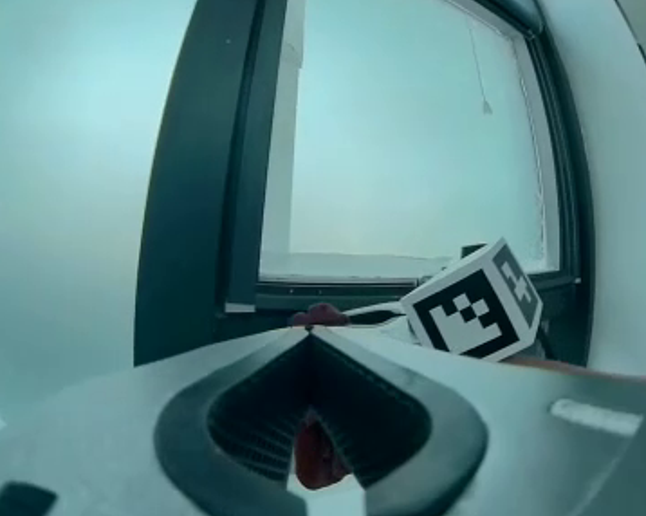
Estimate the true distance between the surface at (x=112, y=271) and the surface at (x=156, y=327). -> 144 mm
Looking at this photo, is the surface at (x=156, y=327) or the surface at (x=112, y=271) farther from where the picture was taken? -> the surface at (x=112, y=271)
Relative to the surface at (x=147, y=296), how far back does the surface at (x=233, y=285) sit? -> 56 mm
